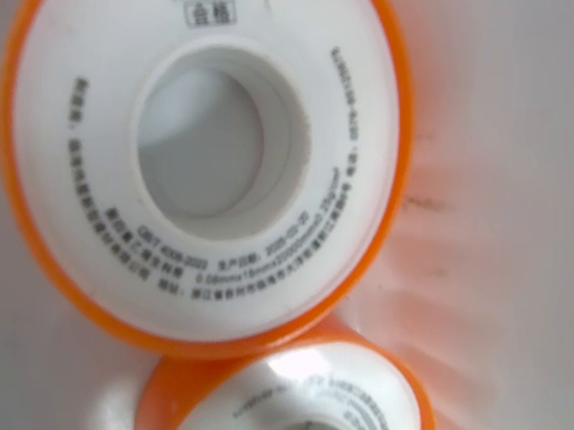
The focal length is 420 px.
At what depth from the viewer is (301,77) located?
0.074 m

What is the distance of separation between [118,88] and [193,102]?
2.1cm

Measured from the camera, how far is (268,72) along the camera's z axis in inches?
2.95

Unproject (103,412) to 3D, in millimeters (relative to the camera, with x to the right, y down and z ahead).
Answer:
(-41, 41, 85)

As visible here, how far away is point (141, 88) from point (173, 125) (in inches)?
0.70

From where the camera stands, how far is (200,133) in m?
0.085

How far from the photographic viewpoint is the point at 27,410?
0.078 m

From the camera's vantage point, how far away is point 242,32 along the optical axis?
70mm

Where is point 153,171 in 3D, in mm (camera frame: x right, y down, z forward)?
(-27, -8, 82)

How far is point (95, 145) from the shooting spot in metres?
0.063

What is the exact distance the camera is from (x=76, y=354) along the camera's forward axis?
0.081 meters

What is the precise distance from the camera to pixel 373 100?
0.078 m

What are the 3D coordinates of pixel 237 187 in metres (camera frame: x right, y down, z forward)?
(-0.011, -0.005, 0.089)

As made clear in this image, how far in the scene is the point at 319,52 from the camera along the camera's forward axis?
7.4cm
